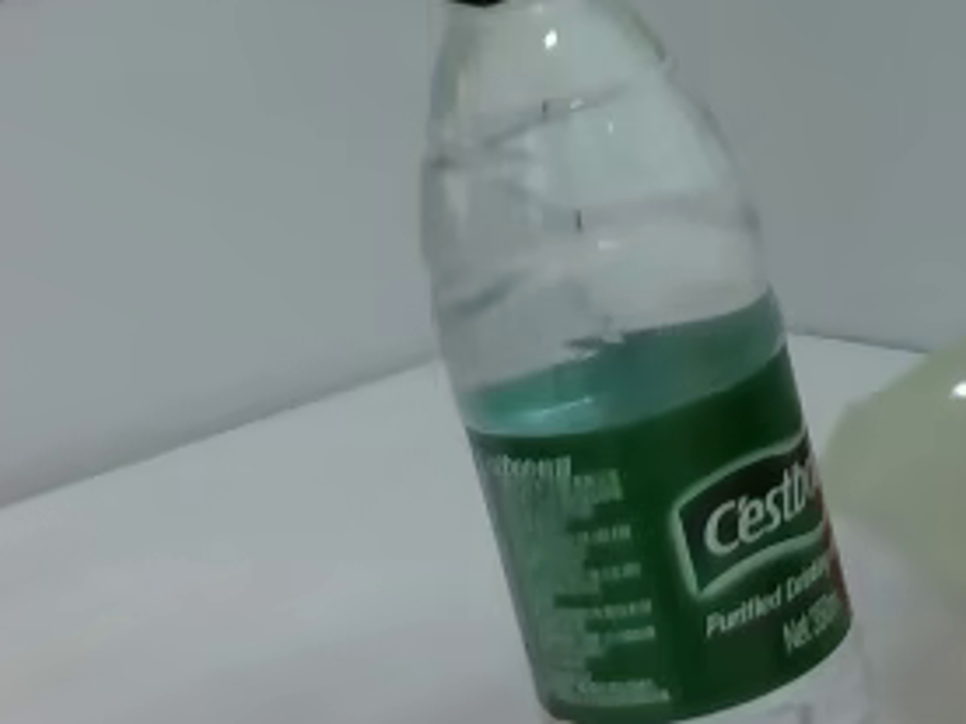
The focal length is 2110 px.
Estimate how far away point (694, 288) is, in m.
0.372
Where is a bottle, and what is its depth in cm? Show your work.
Pixel: (610, 337)
Edges: (457, 393), (779, 309)
Apparent span = √((779 − 457)² + (393 − 309)²) = 333 px
Real span ≈ 6.0 cm
Depth = focal length × real span ÷ apparent span = 2110 × 6.0 ÷ 333 = 38.0 cm
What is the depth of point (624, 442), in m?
0.368
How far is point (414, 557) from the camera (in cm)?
70.0
